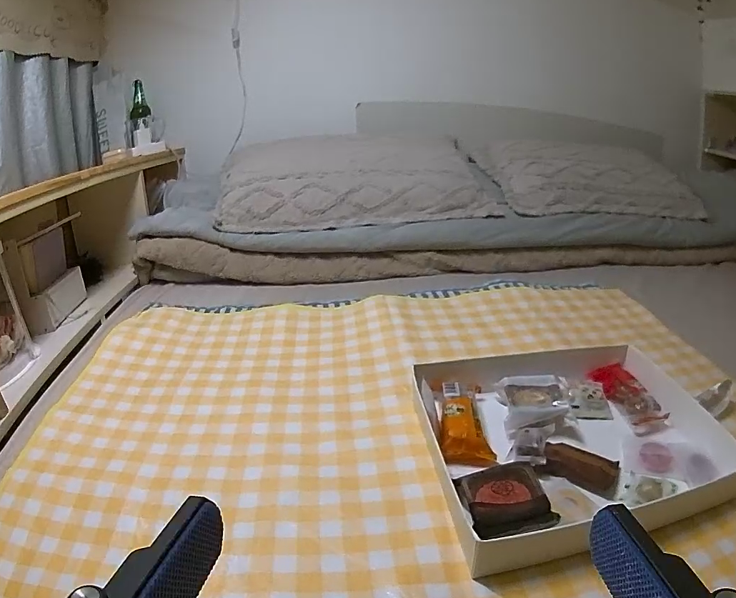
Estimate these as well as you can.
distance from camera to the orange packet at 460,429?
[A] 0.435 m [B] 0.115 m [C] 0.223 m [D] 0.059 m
[A]
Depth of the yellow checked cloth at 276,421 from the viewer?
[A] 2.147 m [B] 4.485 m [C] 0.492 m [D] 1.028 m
[C]
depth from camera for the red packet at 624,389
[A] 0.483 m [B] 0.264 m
[A]
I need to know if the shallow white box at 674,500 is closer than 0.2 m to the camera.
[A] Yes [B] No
[B]
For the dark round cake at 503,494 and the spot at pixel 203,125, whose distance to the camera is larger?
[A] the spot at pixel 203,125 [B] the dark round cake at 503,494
[A]
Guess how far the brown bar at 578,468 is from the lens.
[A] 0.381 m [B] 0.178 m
[A]
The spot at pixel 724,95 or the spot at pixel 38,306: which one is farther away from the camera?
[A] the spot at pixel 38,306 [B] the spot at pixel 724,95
[B]
